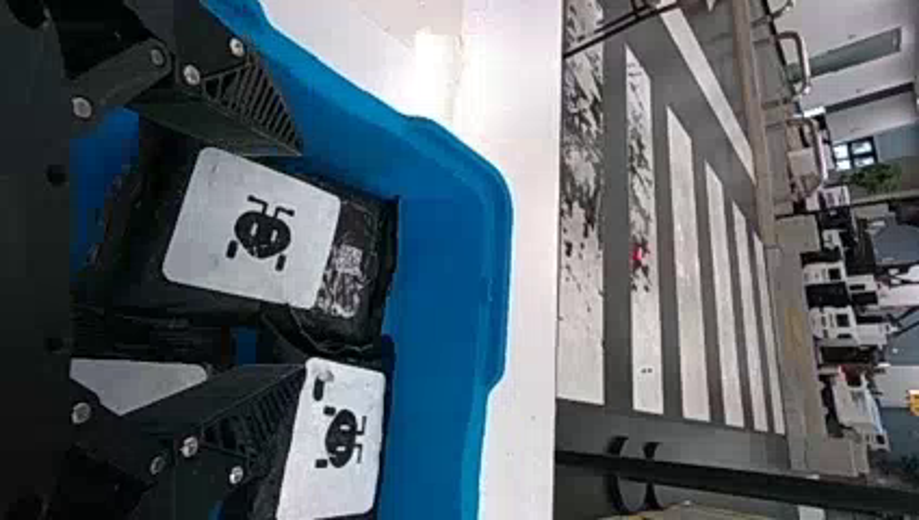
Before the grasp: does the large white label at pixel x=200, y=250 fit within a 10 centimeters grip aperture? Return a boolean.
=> true
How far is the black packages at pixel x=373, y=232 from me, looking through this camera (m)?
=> about 0.257 meters
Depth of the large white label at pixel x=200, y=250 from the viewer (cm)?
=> about 18.7 centimeters
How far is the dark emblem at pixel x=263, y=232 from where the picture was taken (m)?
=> about 0.205 meters
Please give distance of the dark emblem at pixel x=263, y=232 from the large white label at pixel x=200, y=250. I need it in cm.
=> about 2.7 centimeters
